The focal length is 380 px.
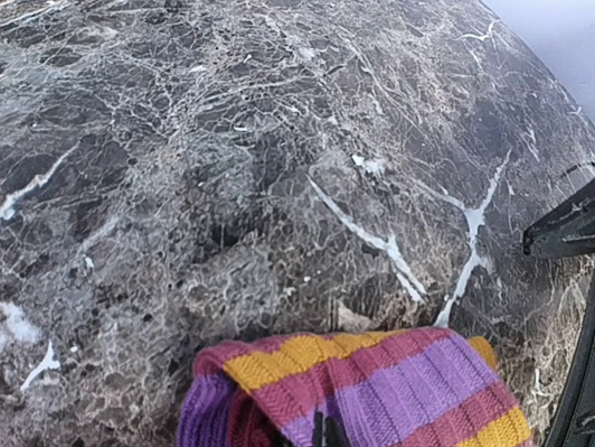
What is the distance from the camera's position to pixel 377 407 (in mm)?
89

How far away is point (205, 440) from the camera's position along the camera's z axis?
9.1cm

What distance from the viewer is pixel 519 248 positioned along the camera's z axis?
20.2cm

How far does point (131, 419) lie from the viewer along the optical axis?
9.7 centimetres

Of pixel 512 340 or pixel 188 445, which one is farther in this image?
pixel 512 340

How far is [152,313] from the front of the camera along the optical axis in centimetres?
11.4

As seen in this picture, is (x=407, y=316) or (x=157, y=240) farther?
(x=407, y=316)

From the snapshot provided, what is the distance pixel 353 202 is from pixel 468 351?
0.082m

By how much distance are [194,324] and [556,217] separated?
0.412ft

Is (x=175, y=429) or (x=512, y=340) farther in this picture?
(x=512, y=340)

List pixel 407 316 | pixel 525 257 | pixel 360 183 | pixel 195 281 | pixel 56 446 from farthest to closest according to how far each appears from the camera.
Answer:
pixel 525 257 > pixel 360 183 > pixel 407 316 > pixel 195 281 > pixel 56 446

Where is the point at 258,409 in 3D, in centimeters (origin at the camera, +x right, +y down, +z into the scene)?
(-1.0, 4.6, 8.8)

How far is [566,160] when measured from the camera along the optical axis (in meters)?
0.304

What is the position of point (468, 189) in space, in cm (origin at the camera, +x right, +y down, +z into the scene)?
(9.9, -2.0, 20.8)

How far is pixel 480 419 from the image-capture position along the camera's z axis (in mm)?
92

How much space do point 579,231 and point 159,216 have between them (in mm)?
153

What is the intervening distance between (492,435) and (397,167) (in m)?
0.135

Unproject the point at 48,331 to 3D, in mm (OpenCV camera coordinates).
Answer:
(-77, 33, 98)

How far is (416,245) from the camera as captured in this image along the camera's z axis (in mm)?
171

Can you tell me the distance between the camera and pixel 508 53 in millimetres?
374

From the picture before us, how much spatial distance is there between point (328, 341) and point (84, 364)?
0.243ft

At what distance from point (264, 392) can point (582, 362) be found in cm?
22.0

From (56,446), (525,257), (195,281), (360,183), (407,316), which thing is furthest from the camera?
(525,257)
